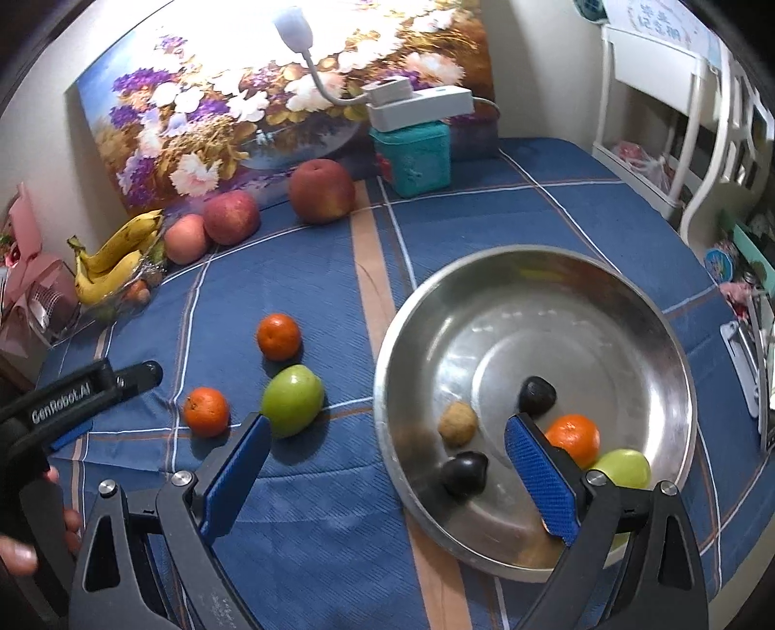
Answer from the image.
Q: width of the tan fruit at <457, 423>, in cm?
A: Something like 2.6 centimeters.
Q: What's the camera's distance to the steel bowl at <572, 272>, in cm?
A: Depth: 20.5 centimeters.
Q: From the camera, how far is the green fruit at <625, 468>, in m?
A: 0.114 meters or so.
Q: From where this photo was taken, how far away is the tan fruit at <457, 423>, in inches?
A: It's 6.5 inches away.
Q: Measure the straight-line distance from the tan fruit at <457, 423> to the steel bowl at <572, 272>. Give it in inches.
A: About 6.2 inches.
